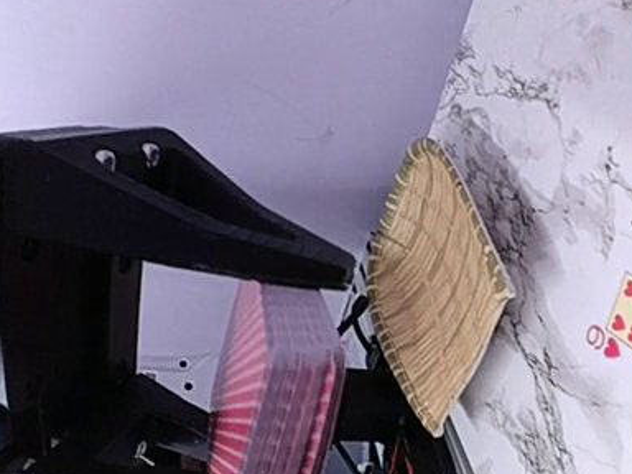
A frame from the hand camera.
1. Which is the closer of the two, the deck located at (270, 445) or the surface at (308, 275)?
The deck located at (270, 445)
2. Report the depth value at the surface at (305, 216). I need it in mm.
614 millimetres
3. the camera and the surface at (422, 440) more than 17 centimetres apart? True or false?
True
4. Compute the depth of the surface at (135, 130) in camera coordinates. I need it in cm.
14.8 centimetres
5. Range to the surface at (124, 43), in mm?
492 millimetres
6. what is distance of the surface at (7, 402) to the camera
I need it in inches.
5.0 inches
